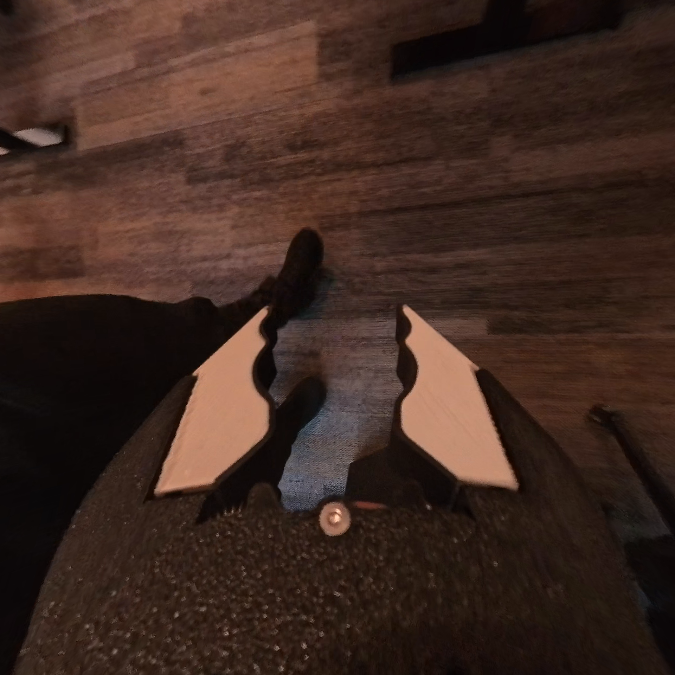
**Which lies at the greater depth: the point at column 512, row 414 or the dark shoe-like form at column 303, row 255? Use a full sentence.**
Of the two, the point at column 512, row 414 and the dark shoe-like form at column 303, row 255, the farther is the dark shoe-like form at column 303, row 255.

